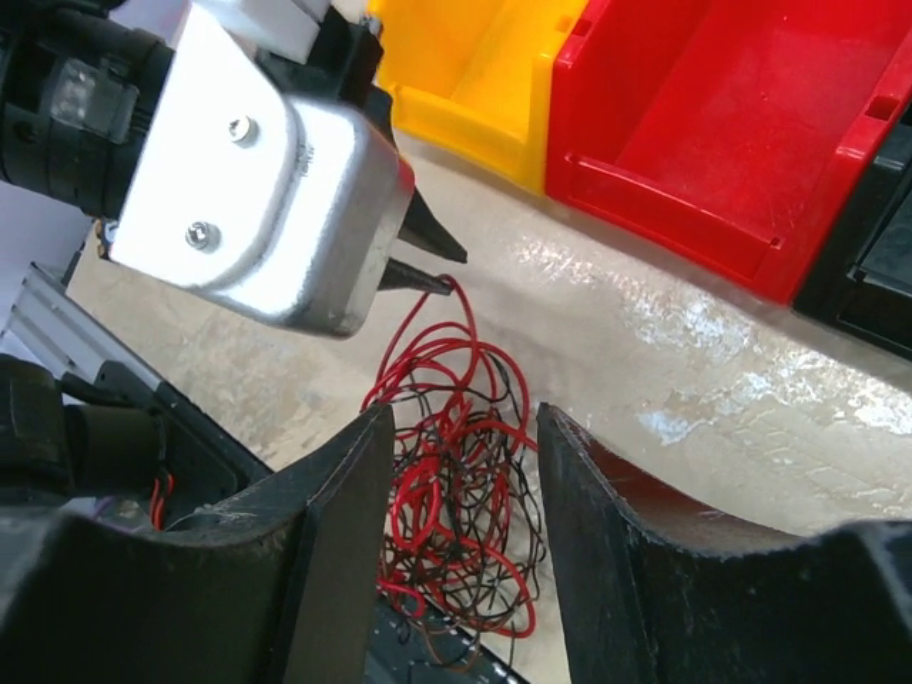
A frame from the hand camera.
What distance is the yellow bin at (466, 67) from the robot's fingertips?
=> 27.0 centimetres
